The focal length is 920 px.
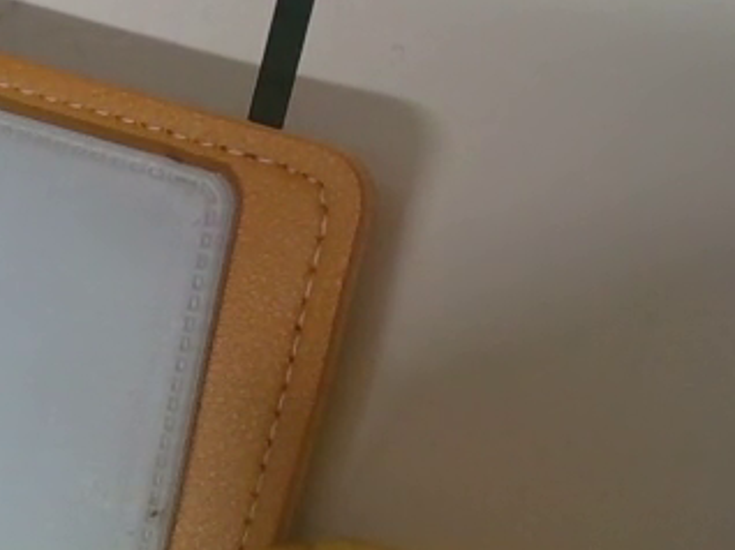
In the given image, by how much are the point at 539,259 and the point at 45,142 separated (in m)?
0.050

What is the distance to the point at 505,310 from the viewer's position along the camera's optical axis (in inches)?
3.44

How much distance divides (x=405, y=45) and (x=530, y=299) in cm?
2.7

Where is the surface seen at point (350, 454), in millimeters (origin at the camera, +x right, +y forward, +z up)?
(-2, 93, -18)

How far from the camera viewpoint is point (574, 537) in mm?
88

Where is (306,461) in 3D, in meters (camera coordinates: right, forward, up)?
(-0.006, 0.092, -0.019)

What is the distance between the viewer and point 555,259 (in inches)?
3.38

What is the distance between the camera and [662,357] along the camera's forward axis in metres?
0.084

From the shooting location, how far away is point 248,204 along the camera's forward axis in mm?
85

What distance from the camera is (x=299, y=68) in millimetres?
91

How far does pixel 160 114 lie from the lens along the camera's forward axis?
86 mm

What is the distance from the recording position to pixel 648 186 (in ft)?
0.273

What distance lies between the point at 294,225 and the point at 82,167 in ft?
0.074

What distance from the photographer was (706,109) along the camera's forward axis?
8.1cm

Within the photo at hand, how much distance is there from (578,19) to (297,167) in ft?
0.094

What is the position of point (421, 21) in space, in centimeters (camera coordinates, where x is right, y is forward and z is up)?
(0.5, 8.7, 2.4)

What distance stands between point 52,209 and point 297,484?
3.7cm

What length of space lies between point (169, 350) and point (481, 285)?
30 mm
